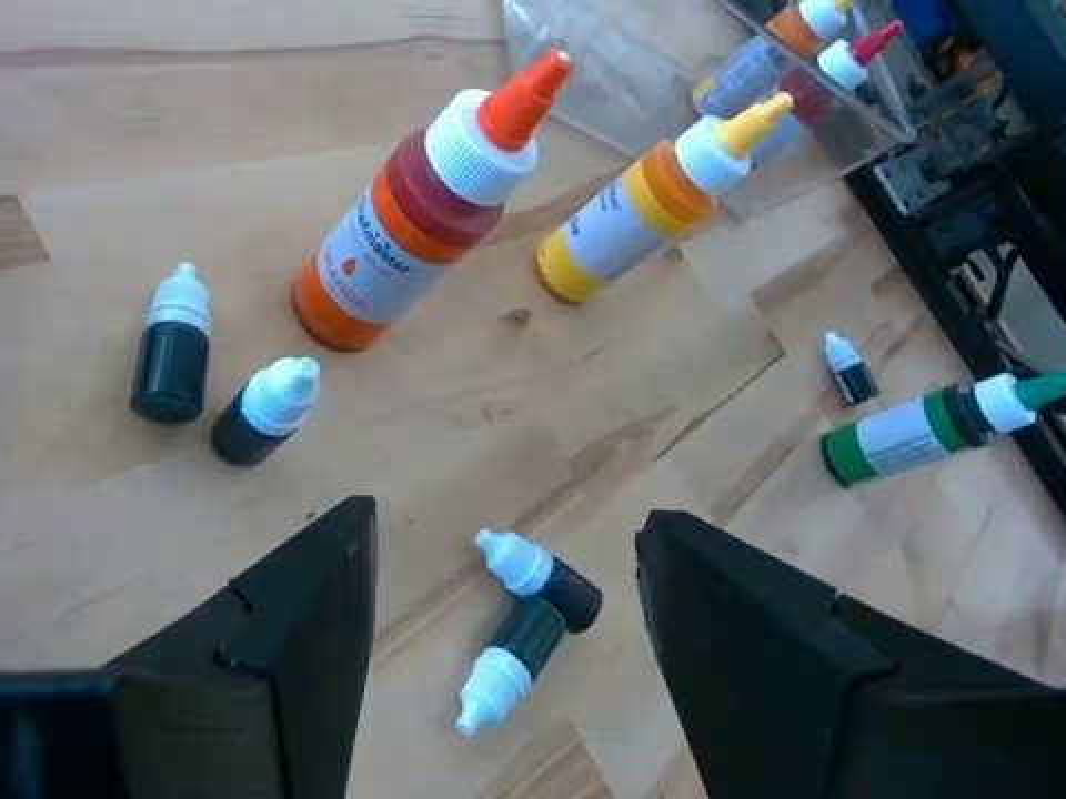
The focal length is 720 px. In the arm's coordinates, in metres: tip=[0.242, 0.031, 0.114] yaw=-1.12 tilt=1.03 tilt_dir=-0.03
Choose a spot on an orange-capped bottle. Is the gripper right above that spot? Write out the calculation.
Orange-capped bottle: pixel (427, 211)
Going straight down, the gripper lands at: (222, 650)
Error right in the image ≈ 0.009 m
Error up in the image ≈ 0.102 m
Image right, in the arm's axes = (cos(yaw), sin(yaw)) = (cos(-1.12), sin(-1.12)) = (0.436, -0.900)
Image up, in the arm's axes = (-sin(yaw), cos(yaw)) = (0.900, 0.436)
Move = error right × image right + error up × image up = 0.009 × (0.436, -0.900) + 0.102 × (0.900, 0.436) = (0.096, 0.036) m
Target = tip + move = (0.242, 0.031) + (0.096, 0.036) = (0.338, 0.067) m
Length of the move = √(0.096² + 0.036²) = 0.103 m
Lined up (within 0.02 m)? 0.103 ≥ 0.02, so no
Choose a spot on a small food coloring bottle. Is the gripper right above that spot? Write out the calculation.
Small food coloring bottle: pixel (169, 373)
Going straight down, the gripper lands at: (222, 650)
Error right in the image ≈ -0.033 m
Error up in the image ≈ 0.066 m
Image right, in the arm's axes = (cos(yaw), sin(yaw)) = (cos(-1.12), sin(-1.12)) = (0.436, -0.900)
Image up, in the arm's axes = (-sin(yaw), cos(yaw)) = (0.900, 0.436)
Move = error right × image right + error up × image up = -0.033 × (0.436, -0.900) + 0.066 × (0.900, 0.436) = (0.045, 0.058) m
Target = tip + move = (0.242, 0.031) + (0.045, 0.058) = (0.287, 0.089) m
Length of the move = √(0.045² + 0.058²) = 0.073 m
Lined up (within 0.02 m)? 0.073 ≥ 0.02, so no
